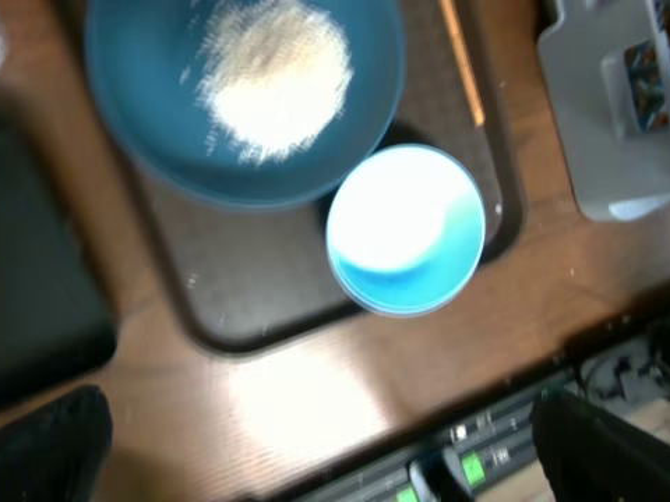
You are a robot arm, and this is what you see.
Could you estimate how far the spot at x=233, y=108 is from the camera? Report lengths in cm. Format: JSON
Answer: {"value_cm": 33.4}
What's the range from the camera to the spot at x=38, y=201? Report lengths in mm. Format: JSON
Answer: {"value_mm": 313}
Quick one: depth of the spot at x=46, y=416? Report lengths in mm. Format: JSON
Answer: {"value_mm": 76}
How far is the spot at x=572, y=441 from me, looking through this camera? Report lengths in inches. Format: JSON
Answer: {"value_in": 3.3}
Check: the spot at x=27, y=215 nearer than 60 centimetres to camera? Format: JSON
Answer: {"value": true}
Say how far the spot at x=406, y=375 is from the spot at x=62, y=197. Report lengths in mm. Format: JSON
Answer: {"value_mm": 308}
